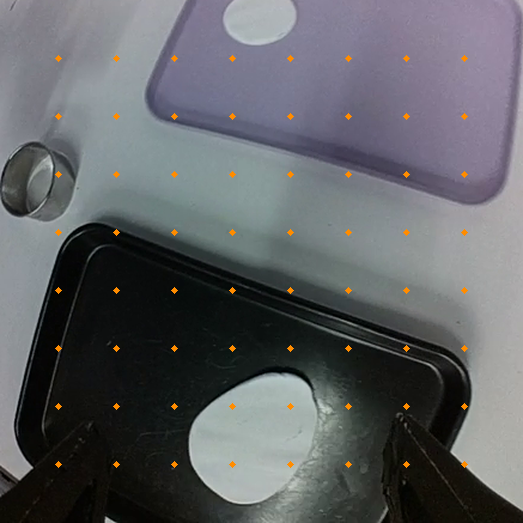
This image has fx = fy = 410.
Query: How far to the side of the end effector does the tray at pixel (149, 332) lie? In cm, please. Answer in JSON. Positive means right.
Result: {"right_cm": -7.8}
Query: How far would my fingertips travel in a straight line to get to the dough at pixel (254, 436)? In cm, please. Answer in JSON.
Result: {"estimate_cm": 22.0}
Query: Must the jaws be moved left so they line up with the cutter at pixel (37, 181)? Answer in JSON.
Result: {"estimate": true}
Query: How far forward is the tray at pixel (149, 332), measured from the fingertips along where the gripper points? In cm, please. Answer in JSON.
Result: {"estimate_cm": 19.6}
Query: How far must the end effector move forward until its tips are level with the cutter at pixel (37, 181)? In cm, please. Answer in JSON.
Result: {"estimate_cm": 29.8}
